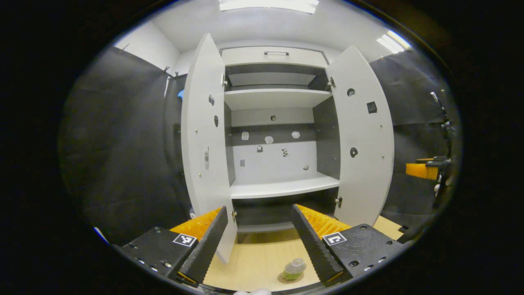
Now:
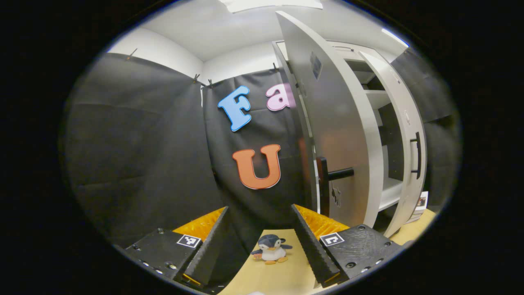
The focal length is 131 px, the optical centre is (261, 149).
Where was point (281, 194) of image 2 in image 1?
hidden
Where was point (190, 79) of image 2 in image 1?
[161, 71]
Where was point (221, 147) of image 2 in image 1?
[173, 130]
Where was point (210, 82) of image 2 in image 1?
[177, 74]
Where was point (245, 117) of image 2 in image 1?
hidden
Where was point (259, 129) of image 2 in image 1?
hidden
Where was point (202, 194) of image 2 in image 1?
[154, 169]
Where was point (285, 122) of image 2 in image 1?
hidden
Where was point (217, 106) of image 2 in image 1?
[176, 96]
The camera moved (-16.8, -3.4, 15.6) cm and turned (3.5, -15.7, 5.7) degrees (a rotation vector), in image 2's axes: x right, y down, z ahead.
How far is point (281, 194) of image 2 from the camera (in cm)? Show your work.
Match in image 1: hidden, so can't triangulate
Estimated depth ≈ 85.9 cm
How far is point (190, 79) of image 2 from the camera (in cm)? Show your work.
Match in image 1: (161, 71)
Lens distortion: too large to triangulate
Estimated depth ≈ 72.4 cm
